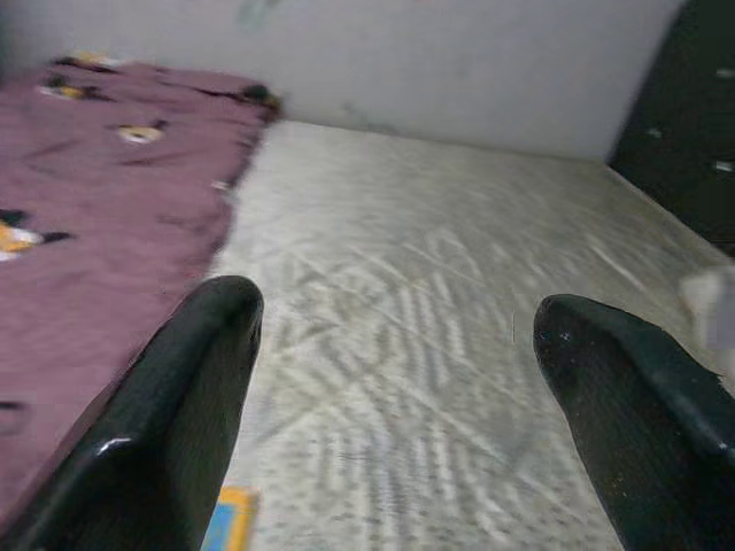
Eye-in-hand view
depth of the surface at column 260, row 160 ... 103.4 cm
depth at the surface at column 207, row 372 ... 7.0 cm
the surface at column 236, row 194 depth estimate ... 88.5 cm
